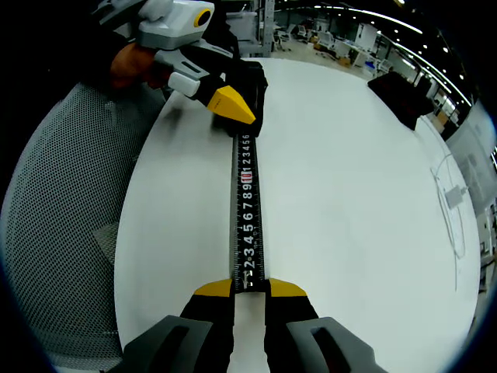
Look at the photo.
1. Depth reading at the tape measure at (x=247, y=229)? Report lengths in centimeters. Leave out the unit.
12.4
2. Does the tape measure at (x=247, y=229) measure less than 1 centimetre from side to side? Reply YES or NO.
NO
